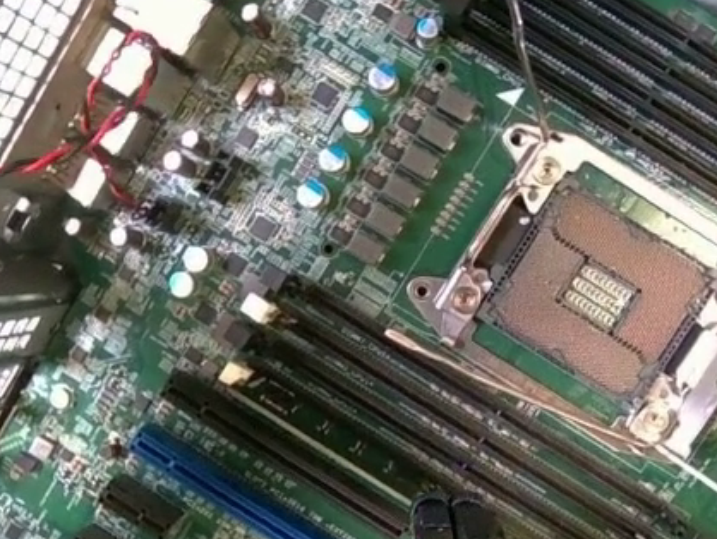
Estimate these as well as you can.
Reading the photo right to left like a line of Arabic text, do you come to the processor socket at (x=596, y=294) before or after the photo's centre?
Before.

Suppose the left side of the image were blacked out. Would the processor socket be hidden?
No.

